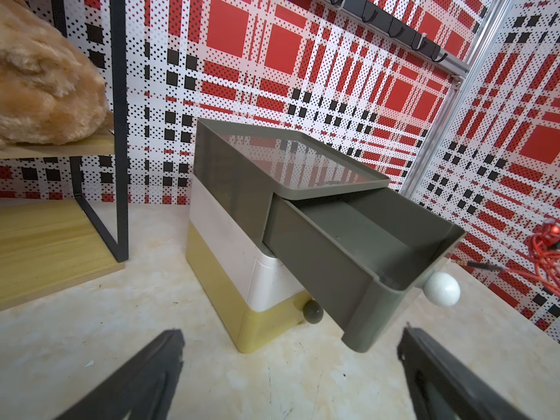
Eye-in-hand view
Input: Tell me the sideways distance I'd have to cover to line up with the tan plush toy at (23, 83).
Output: Left 19.8 cm.
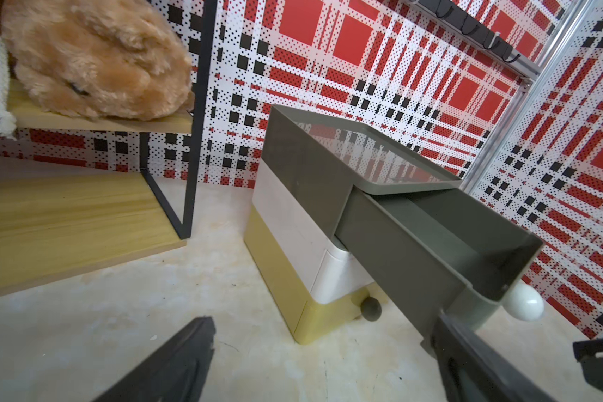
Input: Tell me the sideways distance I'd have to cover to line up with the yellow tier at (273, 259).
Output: Left 6.7 cm.
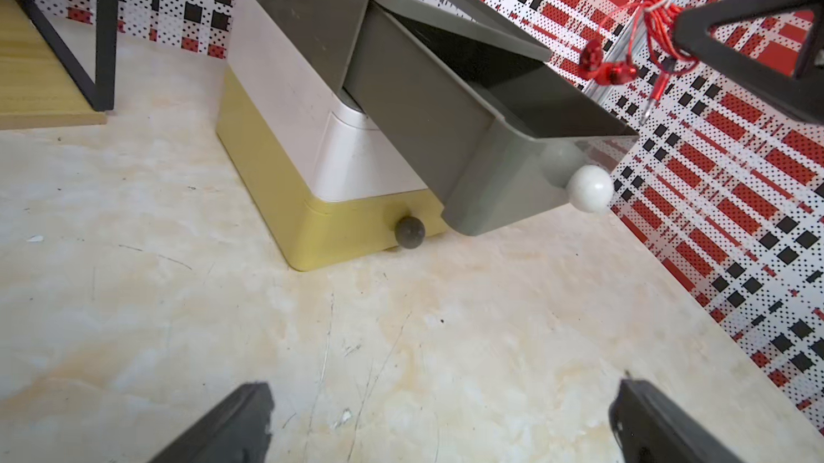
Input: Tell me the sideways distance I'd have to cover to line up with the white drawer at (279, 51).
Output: Left 12.3 cm.
